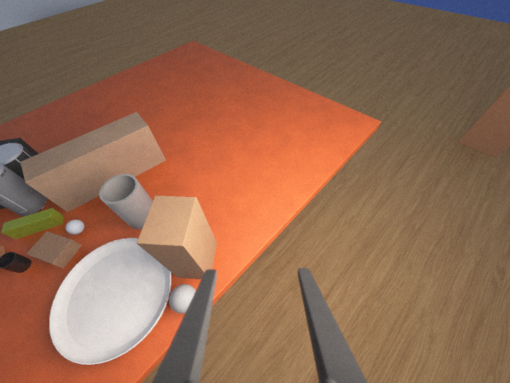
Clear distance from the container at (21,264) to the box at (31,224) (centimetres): 6
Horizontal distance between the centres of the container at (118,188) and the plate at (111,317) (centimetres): 17
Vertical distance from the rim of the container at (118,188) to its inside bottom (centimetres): 11
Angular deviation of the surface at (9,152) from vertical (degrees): 90
